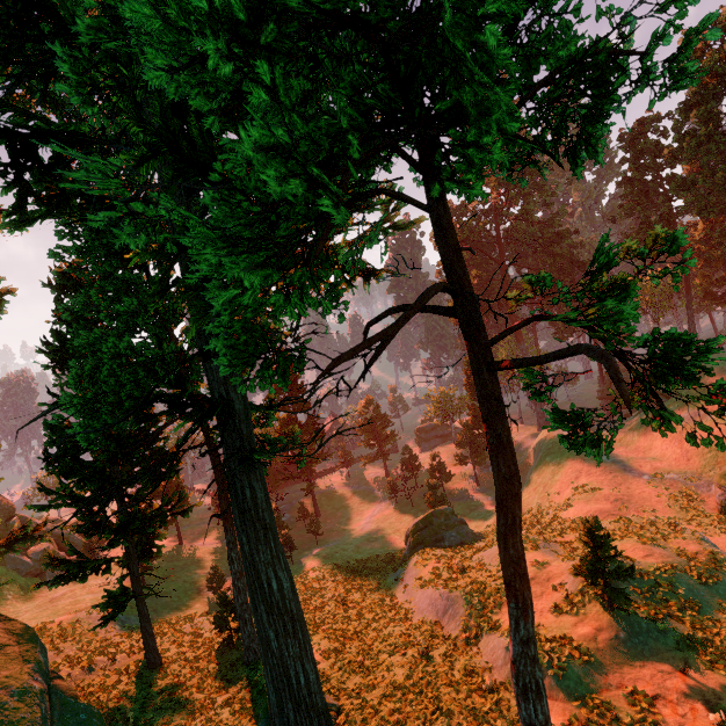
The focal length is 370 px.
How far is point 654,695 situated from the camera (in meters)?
11.1

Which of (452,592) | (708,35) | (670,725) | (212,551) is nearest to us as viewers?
(708,35)

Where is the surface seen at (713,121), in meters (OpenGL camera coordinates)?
(30.71, 21.15, -32.24)

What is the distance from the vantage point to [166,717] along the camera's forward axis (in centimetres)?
1743

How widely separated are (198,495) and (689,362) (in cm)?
8116

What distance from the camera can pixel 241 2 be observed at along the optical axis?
222cm

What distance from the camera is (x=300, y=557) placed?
40.3 m

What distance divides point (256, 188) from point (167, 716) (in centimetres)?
2400

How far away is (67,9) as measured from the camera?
41.6ft

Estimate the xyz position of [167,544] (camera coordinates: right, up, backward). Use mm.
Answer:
(-25335, -23556, -48332)

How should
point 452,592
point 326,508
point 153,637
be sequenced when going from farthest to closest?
1. point 326,508
2. point 153,637
3. point 452,592

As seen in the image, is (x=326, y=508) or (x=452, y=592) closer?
(x=452, y=592)

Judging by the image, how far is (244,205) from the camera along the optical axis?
4.91 metres

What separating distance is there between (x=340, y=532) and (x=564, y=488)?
2727 centimetres

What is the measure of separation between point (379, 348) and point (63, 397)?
18.7 metres

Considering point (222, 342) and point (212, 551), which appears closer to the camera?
point (222, 342)

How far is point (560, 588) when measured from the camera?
52.2ft

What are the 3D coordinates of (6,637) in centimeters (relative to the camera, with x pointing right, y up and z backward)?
(-1666, -1282, -1747)

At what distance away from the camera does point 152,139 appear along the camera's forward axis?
676 centimetres

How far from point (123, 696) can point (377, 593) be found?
14.7 metres

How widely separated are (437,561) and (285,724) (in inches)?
518

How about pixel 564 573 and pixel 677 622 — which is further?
pixel 564 573

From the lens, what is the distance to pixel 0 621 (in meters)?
18.2
